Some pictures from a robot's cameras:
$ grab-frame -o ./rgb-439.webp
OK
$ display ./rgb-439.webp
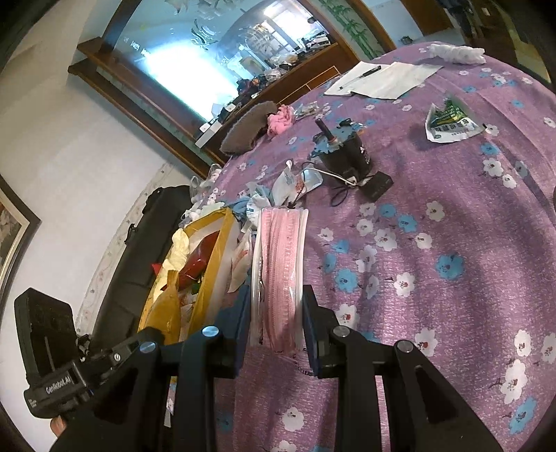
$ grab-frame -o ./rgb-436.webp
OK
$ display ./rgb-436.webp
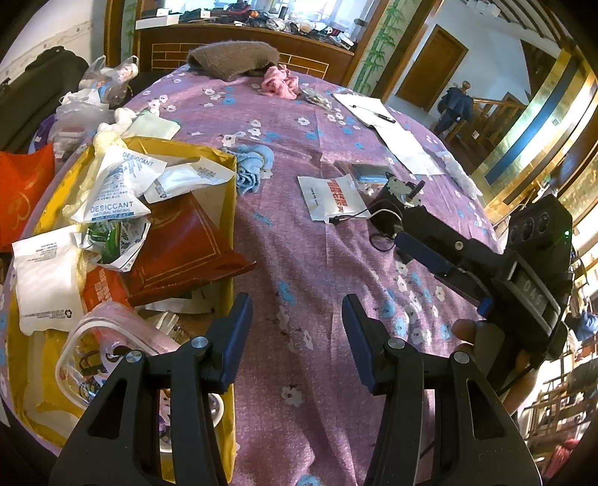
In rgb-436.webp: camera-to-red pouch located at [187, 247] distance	143 millimeters.
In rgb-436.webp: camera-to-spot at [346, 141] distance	398 millimeters.
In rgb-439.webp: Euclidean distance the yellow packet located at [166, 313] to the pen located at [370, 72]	663 millimeters.
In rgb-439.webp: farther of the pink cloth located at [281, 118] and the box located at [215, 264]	The pink cloth.
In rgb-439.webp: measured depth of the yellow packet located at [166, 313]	143 millimeters.
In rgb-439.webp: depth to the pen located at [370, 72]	410 millimeters.
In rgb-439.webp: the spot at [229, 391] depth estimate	173 millimeters.
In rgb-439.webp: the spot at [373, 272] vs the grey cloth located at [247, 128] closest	The spot at [373, 272].
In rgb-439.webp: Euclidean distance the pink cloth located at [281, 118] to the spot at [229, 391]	652 millimeters.
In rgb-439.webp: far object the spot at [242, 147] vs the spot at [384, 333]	The spot at [242, 147].
